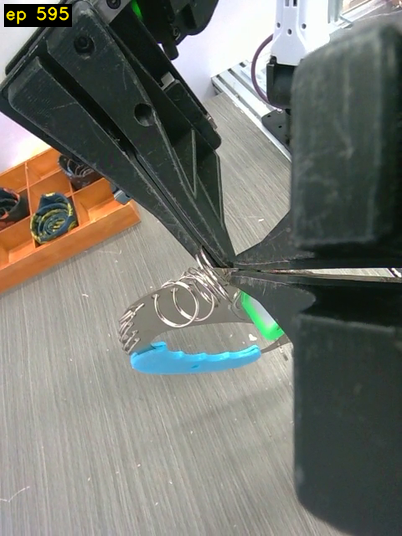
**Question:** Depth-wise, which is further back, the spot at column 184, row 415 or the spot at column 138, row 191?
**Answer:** The spot at column 184, row 415

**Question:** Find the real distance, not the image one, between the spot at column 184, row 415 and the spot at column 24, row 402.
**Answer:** 237 millimeters

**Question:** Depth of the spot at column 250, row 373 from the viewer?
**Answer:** 391 millimeters

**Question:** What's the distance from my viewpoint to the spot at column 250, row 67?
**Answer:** 720 millimeters

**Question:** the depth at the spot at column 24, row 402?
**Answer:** 452 millimeters

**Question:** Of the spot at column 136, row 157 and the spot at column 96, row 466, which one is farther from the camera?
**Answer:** The spot at column 96, row 466

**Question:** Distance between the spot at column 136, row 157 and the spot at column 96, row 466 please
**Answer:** 380 millimeters

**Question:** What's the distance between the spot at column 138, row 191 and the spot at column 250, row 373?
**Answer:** 299 millimeters

